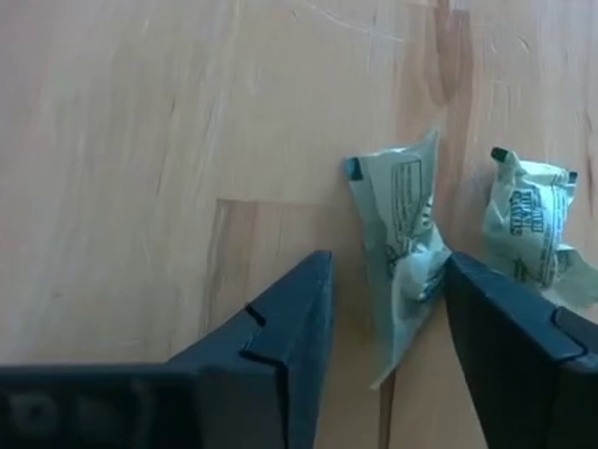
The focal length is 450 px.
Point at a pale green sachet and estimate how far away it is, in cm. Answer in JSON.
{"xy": [390, 175], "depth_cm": 11.1}
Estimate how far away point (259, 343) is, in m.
0.06
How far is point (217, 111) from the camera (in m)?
0.12
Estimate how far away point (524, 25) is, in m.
0.13
